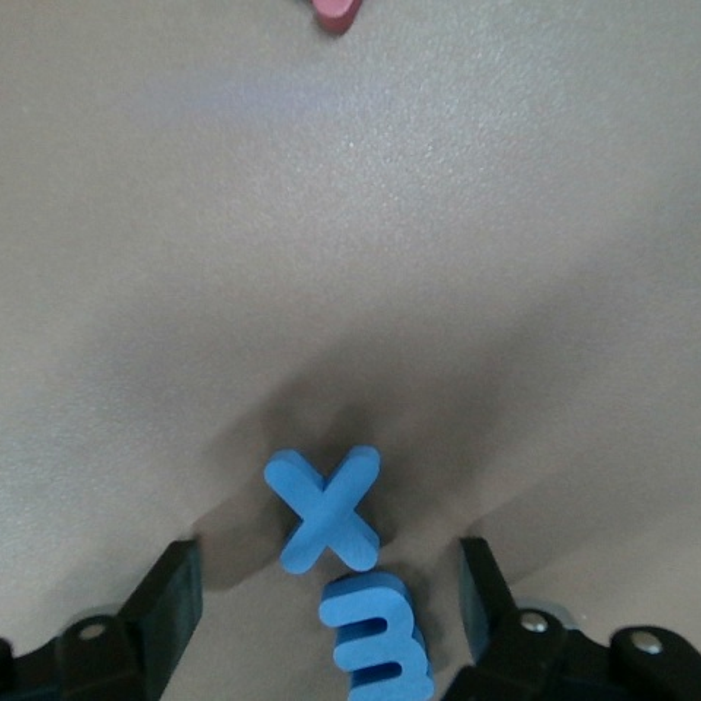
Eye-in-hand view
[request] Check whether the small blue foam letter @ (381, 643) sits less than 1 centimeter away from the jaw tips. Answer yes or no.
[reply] no
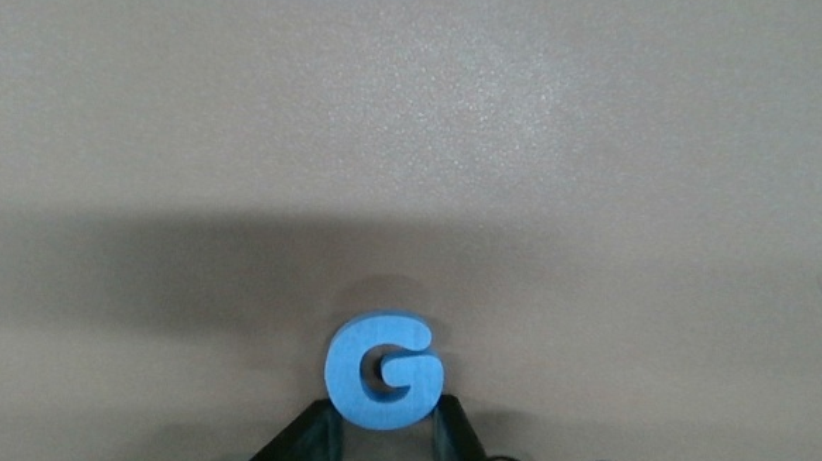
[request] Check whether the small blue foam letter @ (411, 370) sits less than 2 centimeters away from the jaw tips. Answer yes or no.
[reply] no
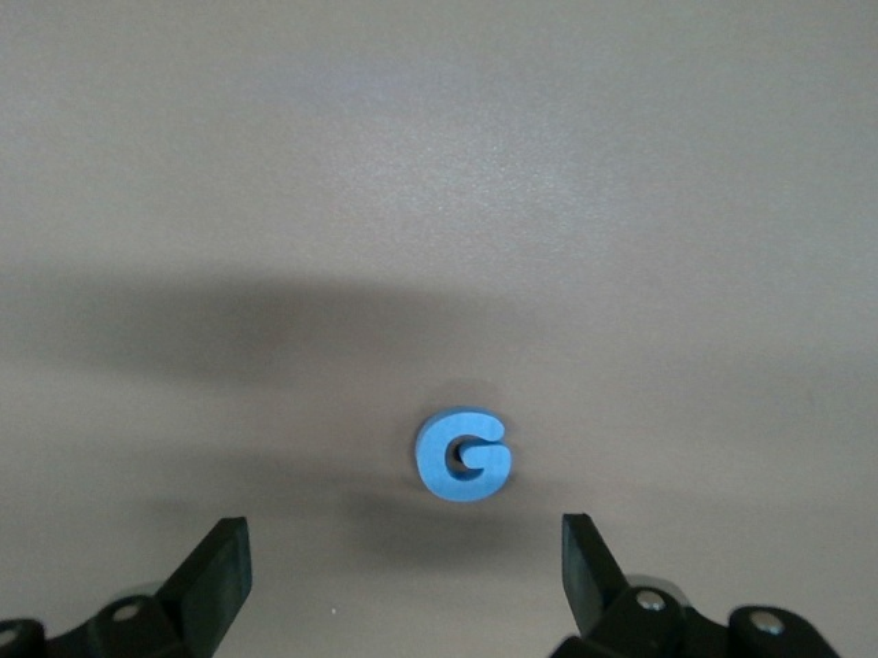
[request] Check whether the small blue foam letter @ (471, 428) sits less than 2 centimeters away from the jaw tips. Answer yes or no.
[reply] no
